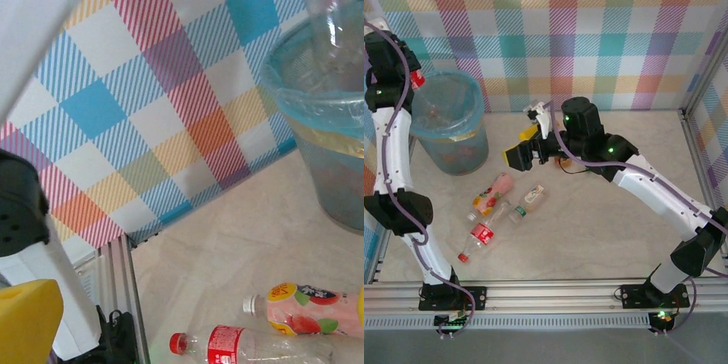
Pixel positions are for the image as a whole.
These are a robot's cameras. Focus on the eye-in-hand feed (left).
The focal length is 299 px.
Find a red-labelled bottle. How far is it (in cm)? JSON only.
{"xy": [231, 350], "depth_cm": 39.1}
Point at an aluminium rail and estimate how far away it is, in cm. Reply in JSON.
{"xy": [118, 288], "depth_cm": 62.6}
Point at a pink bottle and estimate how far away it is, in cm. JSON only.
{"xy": [314, 309], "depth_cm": 38.0}
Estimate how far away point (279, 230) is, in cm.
55.7
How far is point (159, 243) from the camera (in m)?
0.669
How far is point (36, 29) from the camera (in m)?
0.212
